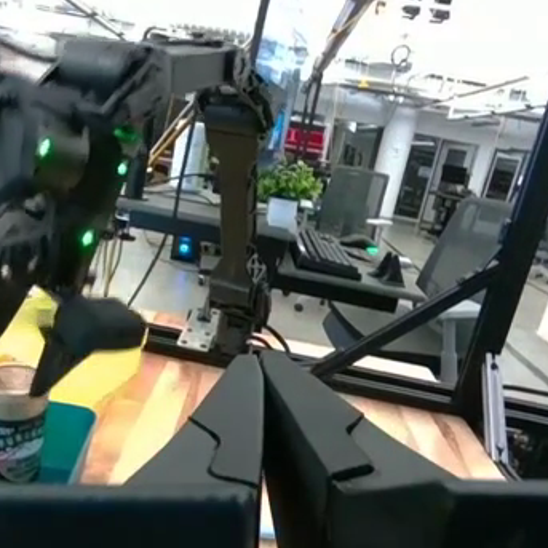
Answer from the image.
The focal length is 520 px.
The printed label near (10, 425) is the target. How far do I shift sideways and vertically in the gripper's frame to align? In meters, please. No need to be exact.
Left: 0.17 meters; down: 0.19 meters.

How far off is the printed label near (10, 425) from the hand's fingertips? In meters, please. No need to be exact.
0.36 meters.

